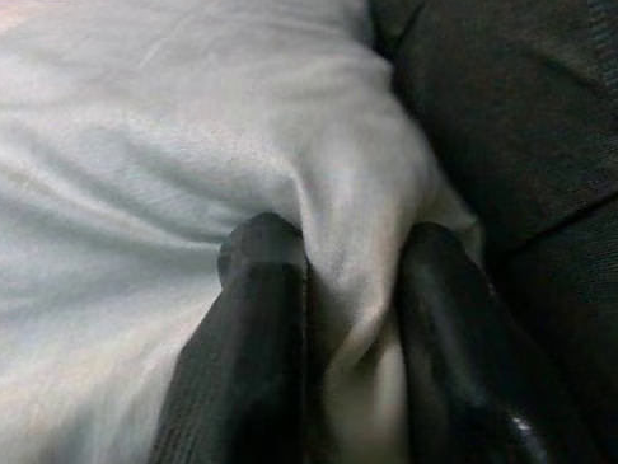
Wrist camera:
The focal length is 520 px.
what depth is the spot at pixel (10,374) at
approximately 9.6 centimetres

Next: depth of the dark upholstered panel at (530,107) minus depth of the pillow at (125,207).
approximately 11.4 centimetres

Who is nearer to the camera, the spot at pixel (432,263) or the spot at pixel (45,163)?
the spot at pixel (432,263)

Relative to the camera, is the spot at pixel (281,200) farther off than the spot at pixel (563,103)?
no

